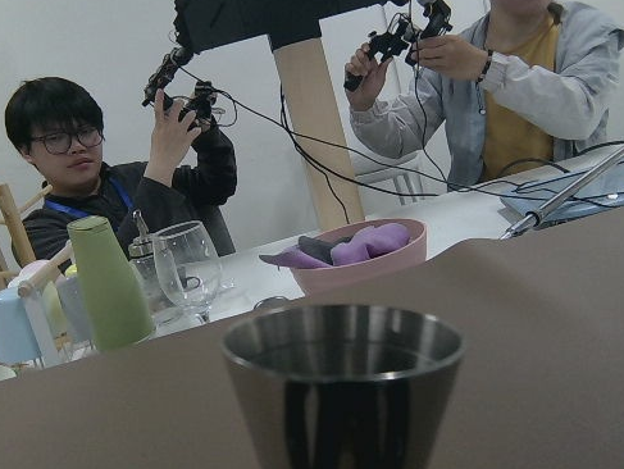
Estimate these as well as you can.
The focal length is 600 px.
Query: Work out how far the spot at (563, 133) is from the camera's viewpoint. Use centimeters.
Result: Roughly 128.2 centimeters from the viewpoint.
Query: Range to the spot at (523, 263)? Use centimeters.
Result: Roughly 58.1 centimeters.
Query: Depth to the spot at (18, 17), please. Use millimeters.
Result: It's about 2255 millimeters away.
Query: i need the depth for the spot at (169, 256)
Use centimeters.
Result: About 69.6 centimeters from the camera.
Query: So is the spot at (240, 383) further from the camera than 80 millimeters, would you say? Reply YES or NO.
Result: YES
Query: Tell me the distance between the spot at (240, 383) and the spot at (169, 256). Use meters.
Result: Somewhere around 0.584 meters.
